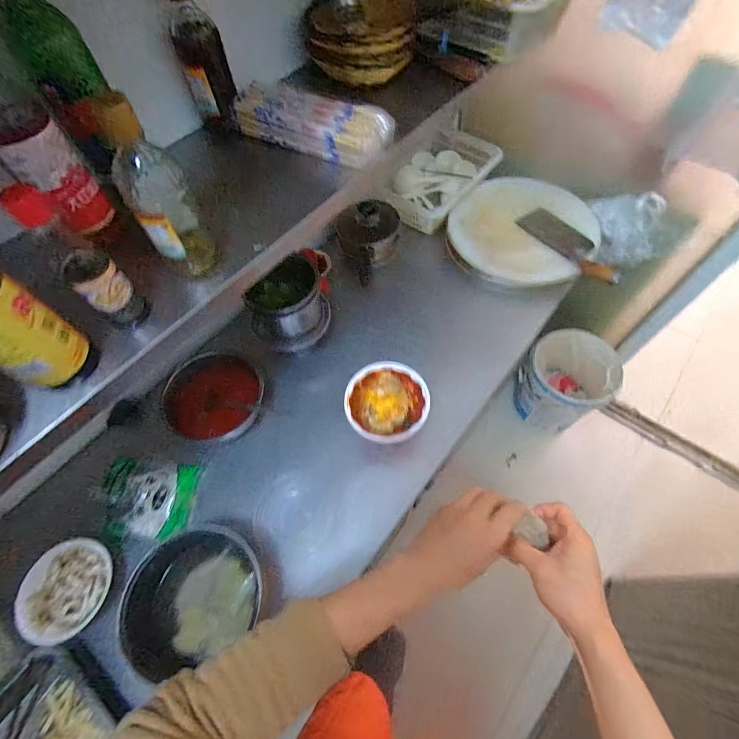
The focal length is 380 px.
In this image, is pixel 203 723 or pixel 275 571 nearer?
pixel 203 723

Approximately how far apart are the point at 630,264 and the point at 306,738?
4.248 ft

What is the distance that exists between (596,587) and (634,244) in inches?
37.58

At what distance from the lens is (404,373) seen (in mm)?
748

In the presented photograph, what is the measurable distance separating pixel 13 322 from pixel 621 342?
152.5cm

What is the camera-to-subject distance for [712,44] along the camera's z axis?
2.381 ft

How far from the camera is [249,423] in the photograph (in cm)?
78.9

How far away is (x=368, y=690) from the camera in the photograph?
703 millimetres

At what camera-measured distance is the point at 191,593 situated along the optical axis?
2.099 ft

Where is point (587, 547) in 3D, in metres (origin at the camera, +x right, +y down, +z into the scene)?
(0.232, 0.189, 0.409)

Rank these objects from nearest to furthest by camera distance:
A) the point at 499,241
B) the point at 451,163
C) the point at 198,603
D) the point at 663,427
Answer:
1. the point at 198,603
2. the point at 499,241
3. the point at 451,163
4. the point at 663,427

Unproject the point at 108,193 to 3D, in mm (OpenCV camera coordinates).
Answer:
(-332, -223, 489)

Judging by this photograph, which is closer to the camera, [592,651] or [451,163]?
[592,651]

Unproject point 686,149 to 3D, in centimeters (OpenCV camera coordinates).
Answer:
(70.4, -48.9, 85.4)

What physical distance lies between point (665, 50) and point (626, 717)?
1089mm

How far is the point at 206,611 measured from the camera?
2.112 ft

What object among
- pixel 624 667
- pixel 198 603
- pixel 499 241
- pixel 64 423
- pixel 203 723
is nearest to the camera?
pixel 203 723

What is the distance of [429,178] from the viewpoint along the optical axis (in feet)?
3.67

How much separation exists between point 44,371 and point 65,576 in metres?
0.46

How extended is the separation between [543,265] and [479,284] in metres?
0.16

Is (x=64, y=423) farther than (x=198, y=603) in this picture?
No

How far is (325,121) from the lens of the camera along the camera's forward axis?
0.56 metres

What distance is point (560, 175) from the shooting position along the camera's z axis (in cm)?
101.5
